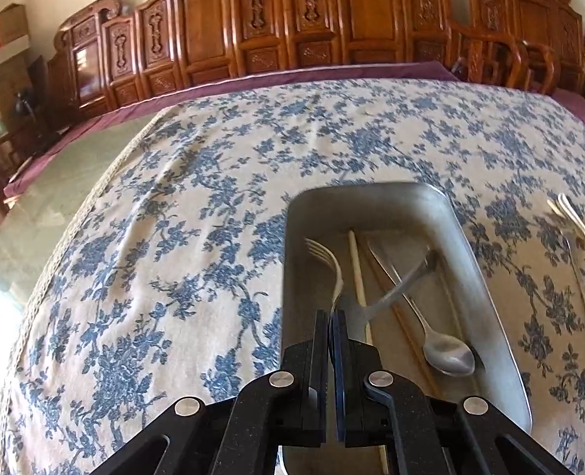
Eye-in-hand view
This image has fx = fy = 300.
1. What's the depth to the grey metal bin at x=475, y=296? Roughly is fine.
Roughly 17 cm.
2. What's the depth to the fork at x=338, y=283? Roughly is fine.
Roughly 22 cm.
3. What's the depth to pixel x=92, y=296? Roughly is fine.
Roughly 26 cm.
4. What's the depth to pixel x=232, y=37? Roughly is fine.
Roughly 107 cm.
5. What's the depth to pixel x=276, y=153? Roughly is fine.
Roughly 39 cm.
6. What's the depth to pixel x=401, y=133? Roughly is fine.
Roughly 39 cm.
